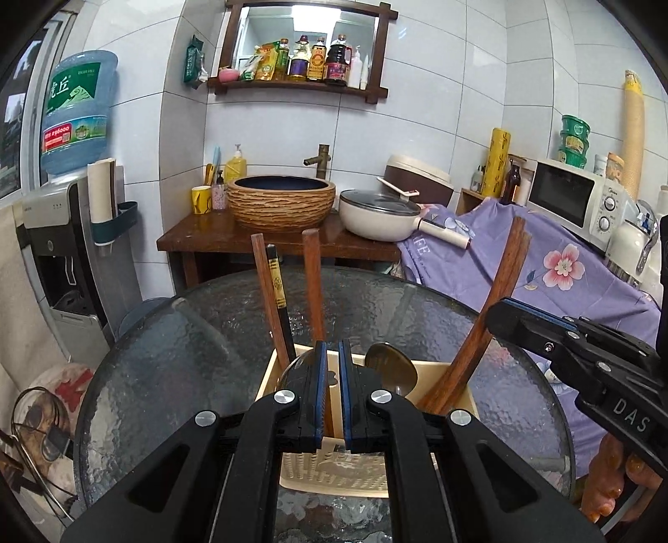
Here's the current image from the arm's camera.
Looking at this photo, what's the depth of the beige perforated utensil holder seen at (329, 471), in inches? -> Depth: 5.9 in.
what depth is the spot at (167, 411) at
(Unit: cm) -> Estimated at 24.2 cm.
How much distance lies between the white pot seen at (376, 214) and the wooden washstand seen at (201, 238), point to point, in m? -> That's roughly 0.544 m.
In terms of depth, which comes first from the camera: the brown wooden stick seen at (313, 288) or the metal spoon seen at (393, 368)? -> The brown wooden stick, it seems.
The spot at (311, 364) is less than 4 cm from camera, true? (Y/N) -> N
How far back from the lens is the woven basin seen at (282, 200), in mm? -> 698 mm, roughly.
